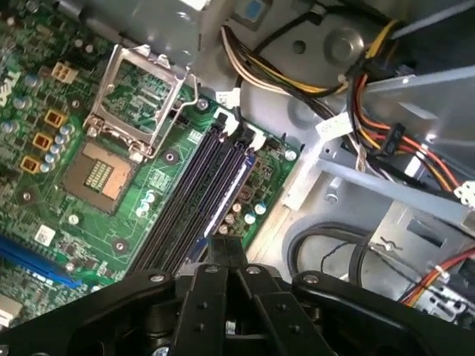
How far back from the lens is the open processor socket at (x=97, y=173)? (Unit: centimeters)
24.0
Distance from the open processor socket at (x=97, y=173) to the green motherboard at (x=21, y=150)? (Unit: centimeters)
5.6
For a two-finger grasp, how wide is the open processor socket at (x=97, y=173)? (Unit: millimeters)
42
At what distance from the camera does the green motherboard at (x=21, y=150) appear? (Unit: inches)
9.3
